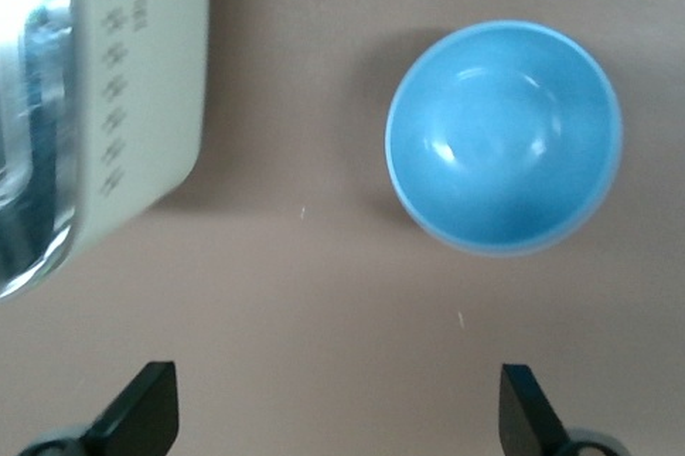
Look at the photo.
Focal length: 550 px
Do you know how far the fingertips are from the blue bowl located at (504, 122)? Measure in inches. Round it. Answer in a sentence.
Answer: The blue bowl is 9 in away.
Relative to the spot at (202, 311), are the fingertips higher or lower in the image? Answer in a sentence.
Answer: The fingertips are lower in the image.
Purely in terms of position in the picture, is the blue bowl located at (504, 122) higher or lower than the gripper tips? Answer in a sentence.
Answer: The blue bowl located at (504, 122) is higher in the picture.
